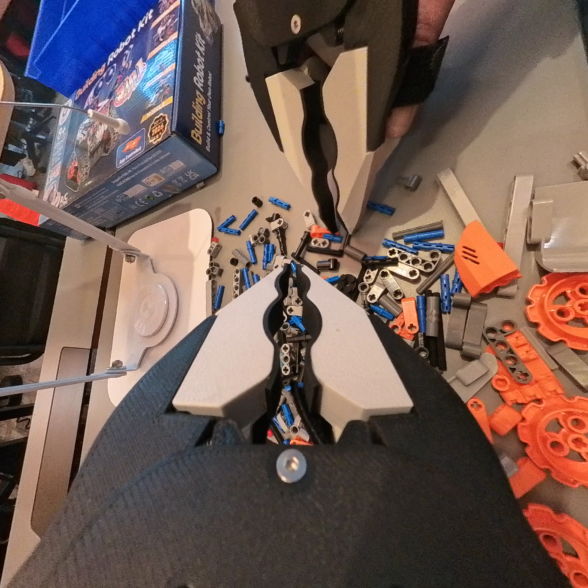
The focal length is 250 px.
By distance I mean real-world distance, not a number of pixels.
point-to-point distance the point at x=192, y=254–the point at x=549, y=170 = 29 cm
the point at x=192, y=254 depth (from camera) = 27 cm
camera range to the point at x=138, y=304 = 29 cm
